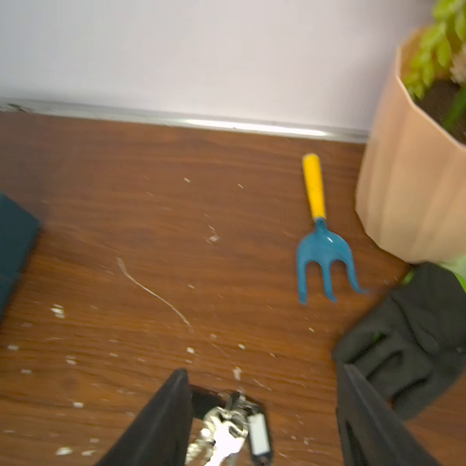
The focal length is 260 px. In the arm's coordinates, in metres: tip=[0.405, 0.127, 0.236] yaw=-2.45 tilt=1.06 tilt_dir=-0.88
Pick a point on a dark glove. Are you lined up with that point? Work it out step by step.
Dark glove: pixel (414, 334)
Spot straight below the gripper: (246, 408)
Gap right in the picture ≈ 0.187 m
Gap up in the picture ≈ 0.066 m
Picture right, in the arm's axes = (cos(yaw), sin(yaw)) = (cos(-2.45), sin(-2.45)) = (-0.770, -0.638)
Picture up, in the arm's axes = (-sin(yaw), cos(yaw)) = (0.638, -0.770)
Move = gap right × picture right + gap up × picture up = 0.187 × (-0.770, -0.638) + 0.066 × (0.638, -0.770) = (-0.102, -0.170) m
Target = tip + move = (0.405, 0.127) + (-0.102, -0.170) = (0.303, -0.043) m
Distance to move = √((-0.102)² + (-0.170)²) = 0.198 m
Lined up (within 0.02 m)? 0.198 ≥ 0.02, so no
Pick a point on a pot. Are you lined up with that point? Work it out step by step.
Pot: pixel (434, 194)
Spot straight below the gripper: (246, 408)
Gap right in the picture ≈ 0.168 m
Gap up in the picture ≈ 0.149 m
Picture right, in the arm's axes = (cos(yaw), sin(yaw)) = (cos(-2.45), sin(-2.45)) = (-0.770, -0.638)
Picture up, in the arm's axes = (-sin(yaw), cos(yaw)) = (0.638, -0.770)
Move = gap right × picture right + gap up × picture up = 0.168 × (-0.770, -0.638) + 0.149 × (0.638, -0.770) = (-0.034, -0.222) m
Target = tip + move = (0.405, 0.127) + (-0.034, -0.222) = (0.371, -0.095) m
Distance to move = √((-0.034)² + (-0.222)²) = 0.225 m
Lined up (within 0.02 m)? 0.225 ≥ 0.02, so no
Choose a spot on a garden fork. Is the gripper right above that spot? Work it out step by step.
Garden fork: pixel (320, 228)
Spot straight below the gripper: (246, 408)
Gap right in the picture ≈ 0.102 m
Gap up in the picture ≈ 0.199 m
Picture right, in the arm's axes = (cos(yaw), sin(yaw)) = (cos(-2.45), sin(-2.45)) = (-0.770, -0.638)
Picture up, in the arm's axes = (-sin(yaw), cos(yaw)) = (0.638, -0.770)
Move = gap right × picture right + gap up × picture up = 0.102 × (-0.770, -0.638) + 0.199 × (0.638, -0.770) = (0.048, -0.218) m
Target = tip + move = (0.405, 0.127) + (0.048, -0.218) = (0.453, -0.091) m
Distance to move = √(0.048² + (-0.218)²) = 0.223 m
Lined up (within 0.02 m)? 0.223 ≥ 0.02, so no
